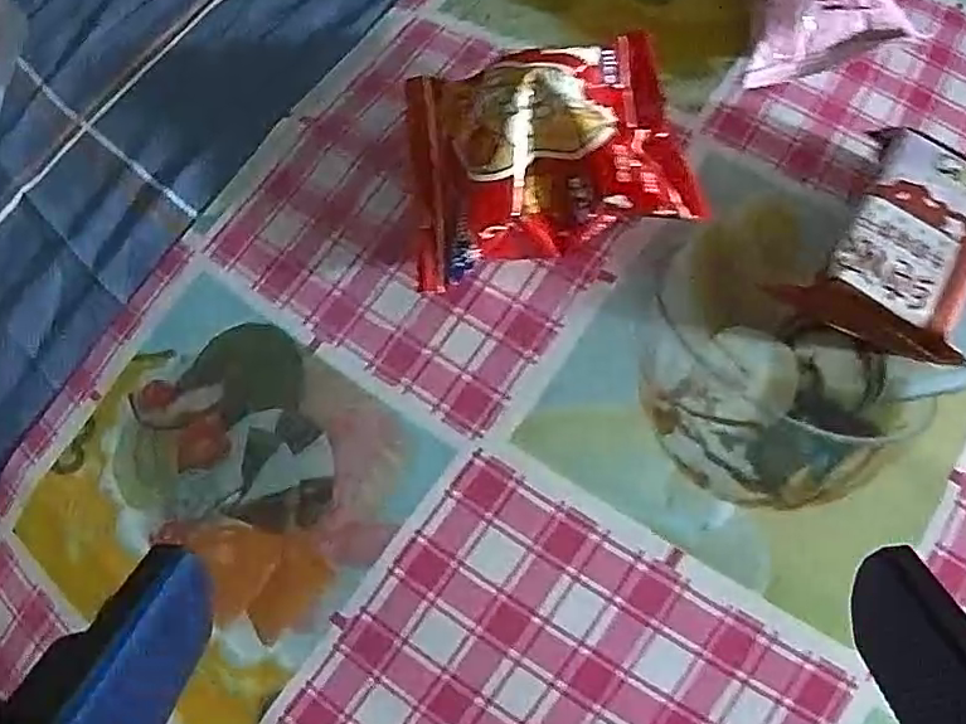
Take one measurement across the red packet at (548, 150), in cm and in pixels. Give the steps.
True span: about 8.1 cm
Edge pixels: (404, 191), (669, 117)
Span in pixels = sqrt((669 - 404)^2 + (191 - 117)^2) = 275 px
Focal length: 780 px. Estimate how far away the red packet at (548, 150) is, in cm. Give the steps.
Distance from the camera = focal length * true span / span in pixels = 780 * 8.1 / 275 = 23.0 cm
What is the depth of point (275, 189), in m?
0.260
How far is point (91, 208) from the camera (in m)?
0.270
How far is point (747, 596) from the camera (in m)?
0.187
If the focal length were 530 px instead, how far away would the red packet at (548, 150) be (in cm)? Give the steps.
Distance from the camera = focal length * true span / span in pixels = 530 * 8.1 / 275 = 15.6 cm
